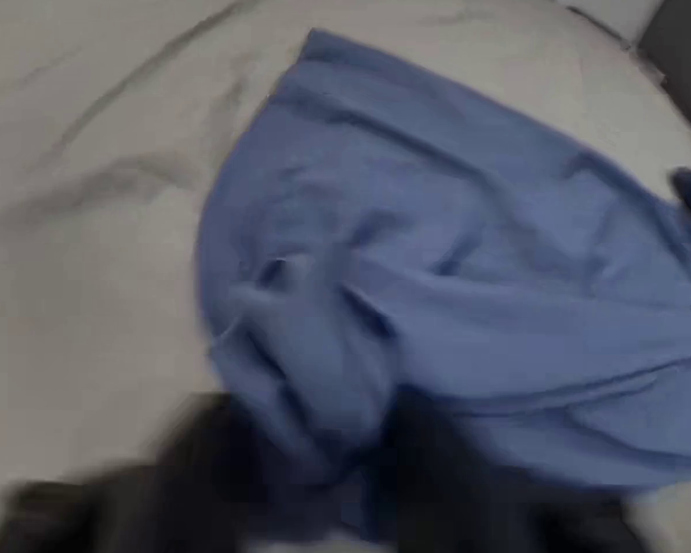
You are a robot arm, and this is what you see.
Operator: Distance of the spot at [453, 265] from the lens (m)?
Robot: 0.170
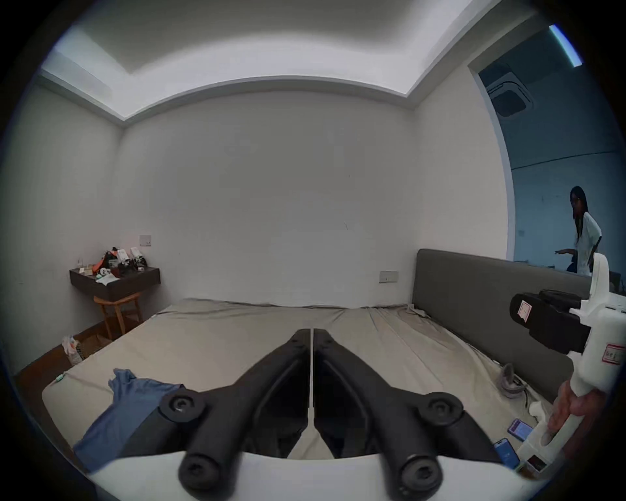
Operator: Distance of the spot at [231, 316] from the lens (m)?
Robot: 1.119
